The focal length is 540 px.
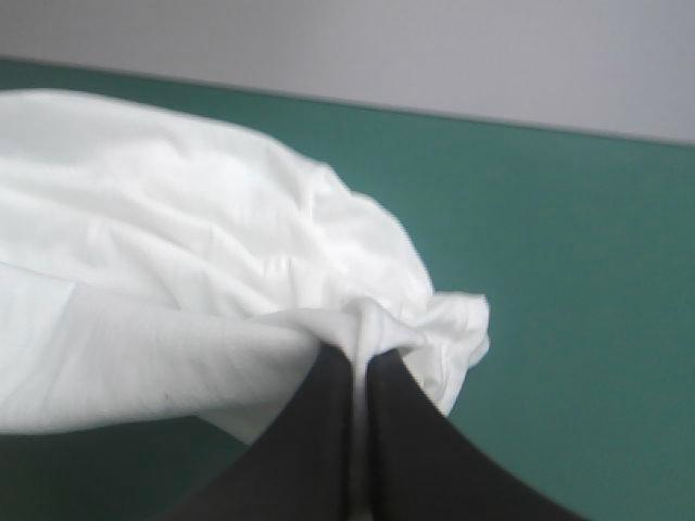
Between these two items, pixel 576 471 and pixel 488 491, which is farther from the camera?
pixel 576 471

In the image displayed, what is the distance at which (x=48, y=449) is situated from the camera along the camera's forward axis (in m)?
0.28

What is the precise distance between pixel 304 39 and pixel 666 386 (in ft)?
1.08

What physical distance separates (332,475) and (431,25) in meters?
0.40

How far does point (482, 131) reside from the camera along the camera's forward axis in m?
0.38

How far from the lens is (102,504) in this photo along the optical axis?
27.2cm

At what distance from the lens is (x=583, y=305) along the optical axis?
1.069 ft

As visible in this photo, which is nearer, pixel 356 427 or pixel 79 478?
pixel 356 427

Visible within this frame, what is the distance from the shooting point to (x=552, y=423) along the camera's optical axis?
0.30 m

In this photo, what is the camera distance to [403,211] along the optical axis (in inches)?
13.76

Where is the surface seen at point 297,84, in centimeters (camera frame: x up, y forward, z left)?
(10.9, 38.8, 3.6)

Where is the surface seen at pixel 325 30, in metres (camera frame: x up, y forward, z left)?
(0.155, 0.409, 0.016)

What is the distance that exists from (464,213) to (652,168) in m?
0.13

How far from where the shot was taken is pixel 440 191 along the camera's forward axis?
356mm

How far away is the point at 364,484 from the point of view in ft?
0.35

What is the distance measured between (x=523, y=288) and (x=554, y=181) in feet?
0.27

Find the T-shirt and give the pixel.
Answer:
[185,239]
